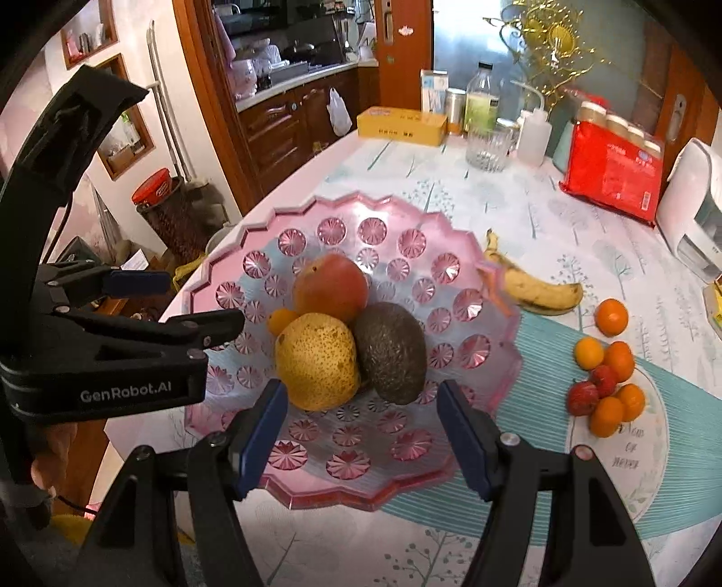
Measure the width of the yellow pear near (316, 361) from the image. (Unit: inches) 2.2 inches.
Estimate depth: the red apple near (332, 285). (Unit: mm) 222 millimeters.
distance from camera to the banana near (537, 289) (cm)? 24.3 centimeters.
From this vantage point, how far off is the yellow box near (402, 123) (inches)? 18.4 inches.
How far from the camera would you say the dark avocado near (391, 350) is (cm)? 19.2 centimeters.
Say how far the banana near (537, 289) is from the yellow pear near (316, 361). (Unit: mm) 228 millimeters.
